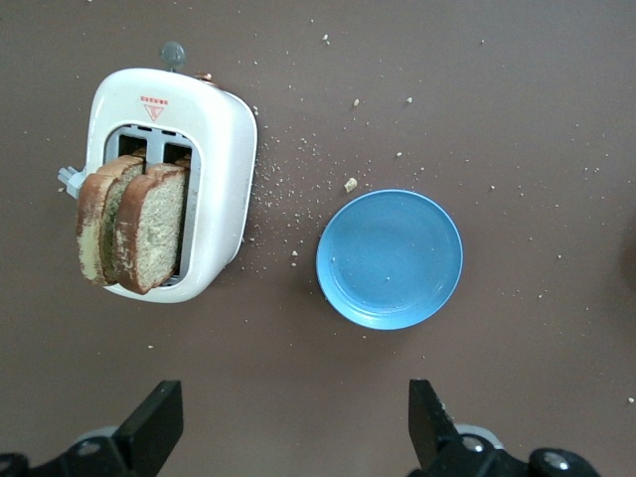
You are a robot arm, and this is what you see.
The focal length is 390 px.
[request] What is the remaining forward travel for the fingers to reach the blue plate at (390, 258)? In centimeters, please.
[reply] 37.3 centimeters
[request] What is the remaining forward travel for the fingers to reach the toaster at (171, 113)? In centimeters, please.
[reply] 18.7 centimeters
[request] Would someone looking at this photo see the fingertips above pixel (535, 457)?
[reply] yes
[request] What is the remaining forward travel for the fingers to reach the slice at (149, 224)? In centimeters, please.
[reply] 15.1 centimeters
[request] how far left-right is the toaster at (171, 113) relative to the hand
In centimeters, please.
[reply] 12.2 centimeters left
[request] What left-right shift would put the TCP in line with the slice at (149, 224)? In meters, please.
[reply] 0.128 meters left
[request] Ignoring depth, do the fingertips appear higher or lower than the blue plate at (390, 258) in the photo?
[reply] lower
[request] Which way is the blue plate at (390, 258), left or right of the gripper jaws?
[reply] right
